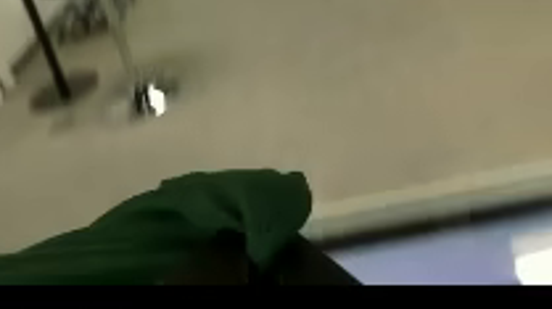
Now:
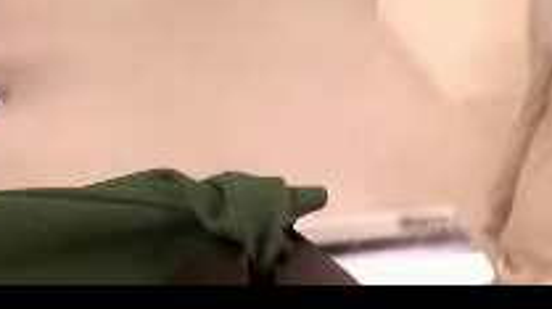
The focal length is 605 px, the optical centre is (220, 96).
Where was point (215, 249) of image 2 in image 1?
on the gripper
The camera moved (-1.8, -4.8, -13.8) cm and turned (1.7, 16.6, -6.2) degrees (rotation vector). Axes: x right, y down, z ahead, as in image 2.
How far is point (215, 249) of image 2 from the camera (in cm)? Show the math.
Same point in image 1: it moves with the camera, so can't triangulate
Depth ≈ 13.2 cm
